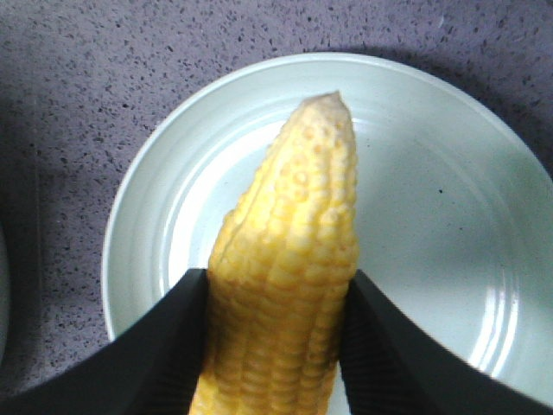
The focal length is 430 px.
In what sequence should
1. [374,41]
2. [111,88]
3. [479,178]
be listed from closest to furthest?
[479,178], [374,41], [111,88]

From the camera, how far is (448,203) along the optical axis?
175mm

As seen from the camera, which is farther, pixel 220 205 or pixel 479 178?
pixel 220 205

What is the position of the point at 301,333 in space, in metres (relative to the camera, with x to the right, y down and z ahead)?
(0.005, 0.034, 0.104)

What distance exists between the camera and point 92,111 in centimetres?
23.8

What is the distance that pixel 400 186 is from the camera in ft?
0.595

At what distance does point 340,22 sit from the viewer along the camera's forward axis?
0.195 meters

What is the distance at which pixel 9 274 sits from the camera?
9.75 inches

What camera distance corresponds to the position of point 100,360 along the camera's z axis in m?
0.073

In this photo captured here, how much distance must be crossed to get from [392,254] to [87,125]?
176mm

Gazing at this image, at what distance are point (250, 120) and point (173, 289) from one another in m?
0.111

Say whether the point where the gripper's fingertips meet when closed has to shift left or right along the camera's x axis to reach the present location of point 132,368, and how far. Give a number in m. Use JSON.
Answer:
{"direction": "left", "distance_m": 0.024}

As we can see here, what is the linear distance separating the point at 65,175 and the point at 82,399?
8.25 inches

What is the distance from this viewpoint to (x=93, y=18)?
236mm

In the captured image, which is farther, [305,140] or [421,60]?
[421,60]

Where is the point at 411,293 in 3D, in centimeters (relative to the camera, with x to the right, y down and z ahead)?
(5.7, 4.3, 18.5)

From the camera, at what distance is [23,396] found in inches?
2.40

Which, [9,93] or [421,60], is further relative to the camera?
[9,93]

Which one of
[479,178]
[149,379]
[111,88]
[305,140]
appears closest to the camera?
[149,379]

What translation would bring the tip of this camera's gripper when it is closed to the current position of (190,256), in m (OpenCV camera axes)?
(-0.044, 0.001, 0.093)

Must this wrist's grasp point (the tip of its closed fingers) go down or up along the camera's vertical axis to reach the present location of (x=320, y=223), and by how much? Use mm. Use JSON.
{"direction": "up", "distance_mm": 23}

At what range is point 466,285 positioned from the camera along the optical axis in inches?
6.94

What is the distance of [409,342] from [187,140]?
5.81 inches

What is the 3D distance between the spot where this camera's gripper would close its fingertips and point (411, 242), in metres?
0.085

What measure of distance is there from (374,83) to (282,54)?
0.169 feet

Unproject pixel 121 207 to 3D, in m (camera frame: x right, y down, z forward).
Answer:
(-0.075, 0.006, 0.206)

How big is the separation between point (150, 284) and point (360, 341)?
14.6 centimetres
